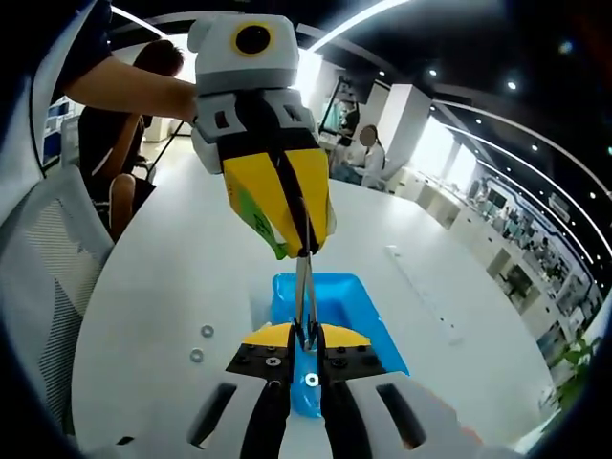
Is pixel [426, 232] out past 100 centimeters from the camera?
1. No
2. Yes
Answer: 1
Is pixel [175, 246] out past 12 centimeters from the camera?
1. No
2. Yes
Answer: 2
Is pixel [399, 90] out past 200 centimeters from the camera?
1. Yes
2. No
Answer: 1
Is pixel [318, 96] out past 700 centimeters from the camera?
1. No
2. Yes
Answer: 1
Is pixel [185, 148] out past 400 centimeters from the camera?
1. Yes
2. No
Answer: 2
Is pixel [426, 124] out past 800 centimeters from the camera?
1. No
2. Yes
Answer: 1
